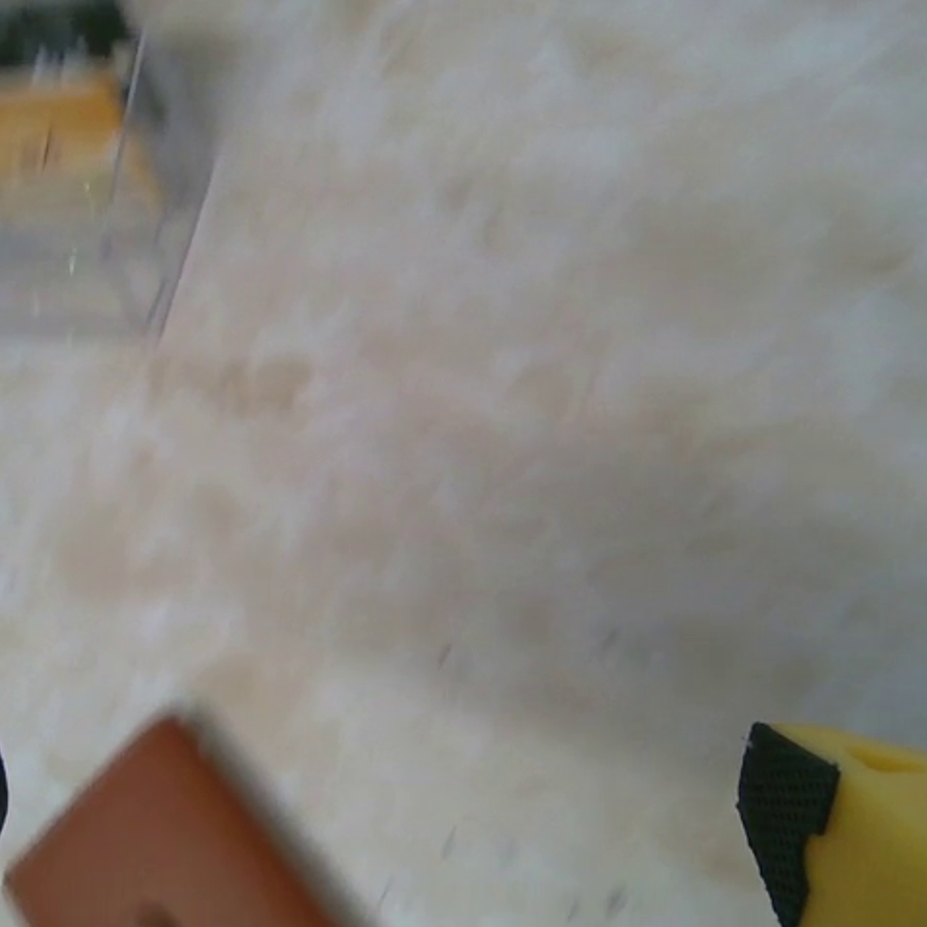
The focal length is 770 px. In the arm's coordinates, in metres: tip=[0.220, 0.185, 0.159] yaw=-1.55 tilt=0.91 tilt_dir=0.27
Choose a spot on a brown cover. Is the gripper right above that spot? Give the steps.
Brown cover: at (159, 848)
Going straight down, the gripper lands at: (524, 789)
Offset right in the picture ≈ -0.107 m
Offset up in the picture ≈ -0.015 m
Picture right, in the arm's axes = (cos(yaw), sin(yaw)) = (cos(-1.55), sin(-1.55)) = (0.021, -1.000)
Picture up, in the arm's axes = (-sin(yaw), cos(yaw)) = (1.000, 0.021)
Move = offset right · picture right + offset up · picture up = -0.107 · (0.021, -1.000) + (-0.015) · (1.000, 0.021) = (-0.017, 0.107) m
Target = tip + move = (0.220, 0.185) + (-0.017, 0.107) = (0.203, 0.292) m
Distance to move = √((-0.017)² + 0.107²) = 0.108 m
Lined up (within 0.02 m)? 0.108 ≥ 0.02, so no
